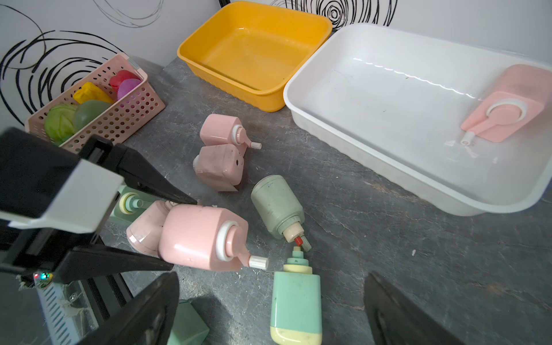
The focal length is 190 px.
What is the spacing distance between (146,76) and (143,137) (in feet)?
0.453

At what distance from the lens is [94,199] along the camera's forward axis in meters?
0.099

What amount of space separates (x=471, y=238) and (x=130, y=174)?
16.24 inches

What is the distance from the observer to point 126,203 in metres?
0.324

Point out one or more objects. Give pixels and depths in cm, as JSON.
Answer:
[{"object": "green sharpener", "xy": [296, 301], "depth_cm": 20.4}]

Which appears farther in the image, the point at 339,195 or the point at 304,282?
the point at 339,195

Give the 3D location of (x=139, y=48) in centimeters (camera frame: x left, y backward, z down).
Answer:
(41.5, -61.0, -36.5)

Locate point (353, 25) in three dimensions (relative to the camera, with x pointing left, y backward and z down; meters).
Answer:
(-0.172, -0.395, -0.279)

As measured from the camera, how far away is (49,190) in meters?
0.086

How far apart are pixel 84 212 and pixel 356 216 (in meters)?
0.312

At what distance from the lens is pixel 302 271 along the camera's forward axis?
220 millimetres

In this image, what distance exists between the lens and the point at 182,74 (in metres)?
0.585

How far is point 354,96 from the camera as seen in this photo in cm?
40.1

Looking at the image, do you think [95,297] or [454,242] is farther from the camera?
[95,297]

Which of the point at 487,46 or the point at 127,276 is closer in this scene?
the point at 127,276

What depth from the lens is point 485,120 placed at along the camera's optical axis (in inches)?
10.90

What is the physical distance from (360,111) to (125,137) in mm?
567

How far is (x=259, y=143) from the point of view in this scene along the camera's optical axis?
384mm
